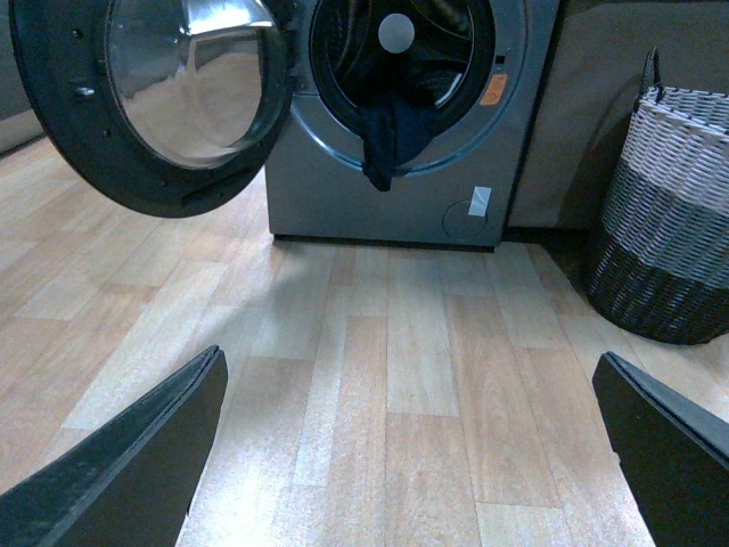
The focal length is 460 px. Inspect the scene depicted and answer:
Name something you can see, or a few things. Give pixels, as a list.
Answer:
- machine (376, 205)

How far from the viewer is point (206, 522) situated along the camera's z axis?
2.015ft

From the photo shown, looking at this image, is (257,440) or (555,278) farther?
(555,278)

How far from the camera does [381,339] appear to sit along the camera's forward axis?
95.2 centimetres

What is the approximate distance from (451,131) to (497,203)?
0.223 metres

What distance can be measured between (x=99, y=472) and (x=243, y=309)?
37.97 inches

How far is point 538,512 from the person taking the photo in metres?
0.649

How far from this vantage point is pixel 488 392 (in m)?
0.845

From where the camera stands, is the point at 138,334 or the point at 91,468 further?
the point at 138,334

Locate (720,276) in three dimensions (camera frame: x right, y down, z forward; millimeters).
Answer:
(665, -7, 839)

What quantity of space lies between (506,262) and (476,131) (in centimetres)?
38.4

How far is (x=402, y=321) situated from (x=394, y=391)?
0.204m

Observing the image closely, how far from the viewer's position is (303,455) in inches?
28.01

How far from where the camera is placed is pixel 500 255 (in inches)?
49.71

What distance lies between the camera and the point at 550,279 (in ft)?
3.874

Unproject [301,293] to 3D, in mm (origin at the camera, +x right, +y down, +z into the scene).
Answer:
(-146, 31, 1063)

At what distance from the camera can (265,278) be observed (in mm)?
1107

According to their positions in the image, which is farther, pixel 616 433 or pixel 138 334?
pixel 138 334
